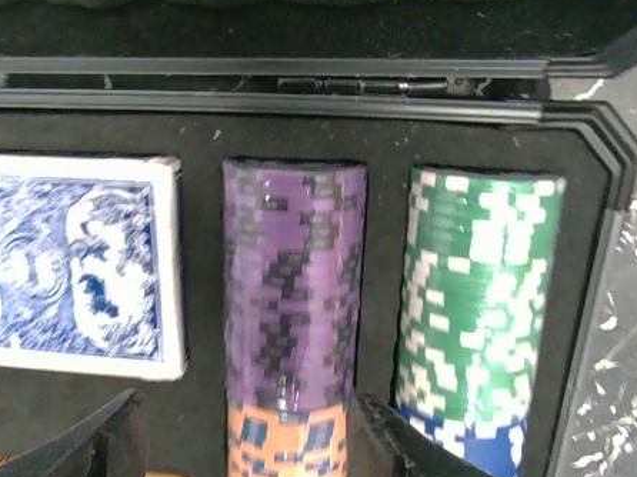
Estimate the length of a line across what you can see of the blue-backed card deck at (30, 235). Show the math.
True size ≈ 6.6 cm
Endpoints: (26, 367), (33, 156)
Size in the image = sqrt((33 - 26)^2 + (367 - 156)^2) = 211 px
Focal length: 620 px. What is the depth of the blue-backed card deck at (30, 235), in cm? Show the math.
Distance = focal length * true size / size in the image = 620 * 6.6 / 211 = 19.4 cm
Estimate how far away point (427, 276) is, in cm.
16.4
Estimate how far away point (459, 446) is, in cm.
17.5
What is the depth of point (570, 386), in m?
0.181
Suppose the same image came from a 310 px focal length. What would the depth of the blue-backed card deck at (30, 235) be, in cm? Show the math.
Distance = focal length * true size / size in the image = 310 * 6.6 / 211 = 9.7 cm
